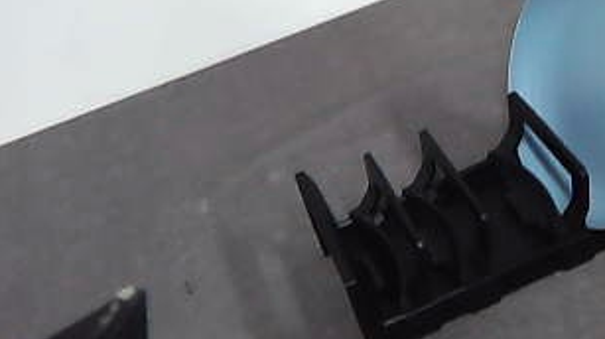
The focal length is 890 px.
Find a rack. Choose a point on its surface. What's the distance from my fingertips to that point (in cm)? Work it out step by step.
Where the fingertips would meet: pixel (388, 316), depth ~ 13.3 cm
Rack: pixel (424, 253), depth ~ 59.0 cm
Forward = object depth - fingertip depth = 59.0 - 13.3 = 45.7 cm
Right of the fingertips ~ 2.3 cm
Down from the fingertips ~ 5.1 cm
Distance = sqrt(forward**2 + right**2 + down**2) = sqrt(45.7**2 + 2.3**2 + 5.1**2) = 46.0 cm
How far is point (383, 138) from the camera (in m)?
0.762
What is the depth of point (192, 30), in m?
0.877
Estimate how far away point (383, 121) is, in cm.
78.0
